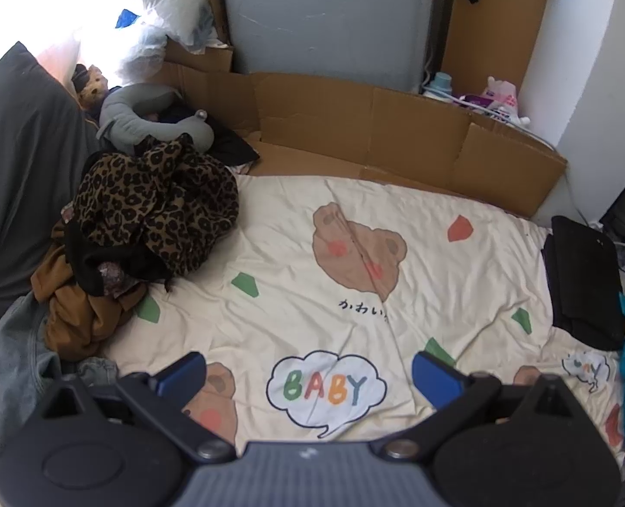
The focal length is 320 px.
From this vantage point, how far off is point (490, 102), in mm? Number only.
563
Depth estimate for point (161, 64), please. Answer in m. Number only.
0.640
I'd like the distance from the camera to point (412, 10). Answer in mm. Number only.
476
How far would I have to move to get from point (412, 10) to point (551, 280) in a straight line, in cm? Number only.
62.4
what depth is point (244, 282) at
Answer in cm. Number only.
56.7
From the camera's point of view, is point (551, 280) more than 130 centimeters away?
Nope
